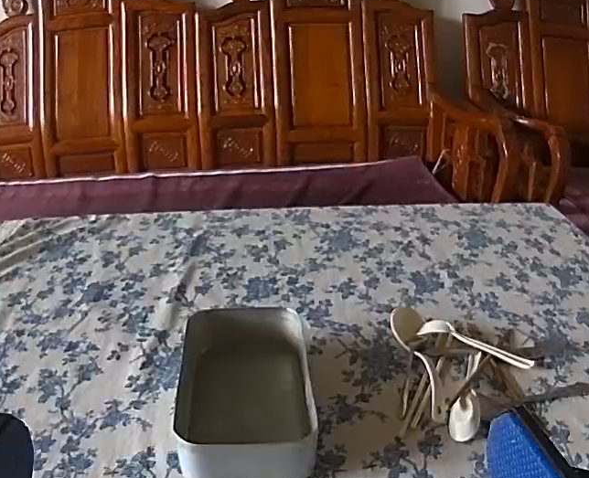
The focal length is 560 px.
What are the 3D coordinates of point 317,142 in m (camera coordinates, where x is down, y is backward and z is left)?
(-0.284, -1.636, -0.070)

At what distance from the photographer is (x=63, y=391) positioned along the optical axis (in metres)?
0.555

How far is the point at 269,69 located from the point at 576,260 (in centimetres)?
105.8

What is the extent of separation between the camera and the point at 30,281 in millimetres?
775

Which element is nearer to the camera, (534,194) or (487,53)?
(534,194)

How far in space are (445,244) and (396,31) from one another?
934 millimetres

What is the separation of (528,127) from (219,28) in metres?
0.907

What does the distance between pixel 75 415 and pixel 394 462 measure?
0.318 m

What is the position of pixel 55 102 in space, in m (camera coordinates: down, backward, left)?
(-0.421, -1.569, 0.722)

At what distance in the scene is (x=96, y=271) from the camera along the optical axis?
0.804 metres

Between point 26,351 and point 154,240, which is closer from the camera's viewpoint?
point 26,351

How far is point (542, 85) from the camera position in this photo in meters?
1.626

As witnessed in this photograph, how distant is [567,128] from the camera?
1647 millimetres

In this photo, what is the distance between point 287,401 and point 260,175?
1.040 meters

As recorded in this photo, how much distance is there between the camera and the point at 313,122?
162.3 cm

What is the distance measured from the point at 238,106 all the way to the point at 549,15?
104.1 centimetres

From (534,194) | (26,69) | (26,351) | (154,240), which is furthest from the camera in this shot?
(26,69)

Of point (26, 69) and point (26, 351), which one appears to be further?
point (26, 69)

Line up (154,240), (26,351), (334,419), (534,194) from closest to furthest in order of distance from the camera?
(334,419) → (26,351) → (154,240) → (534,194)

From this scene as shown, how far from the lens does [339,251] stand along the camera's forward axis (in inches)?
34.10

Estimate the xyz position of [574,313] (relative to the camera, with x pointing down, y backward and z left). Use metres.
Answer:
(0.097, -0.695, -0.383)

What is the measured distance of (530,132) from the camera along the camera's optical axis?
4.095ft

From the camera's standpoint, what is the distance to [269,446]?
427 mm
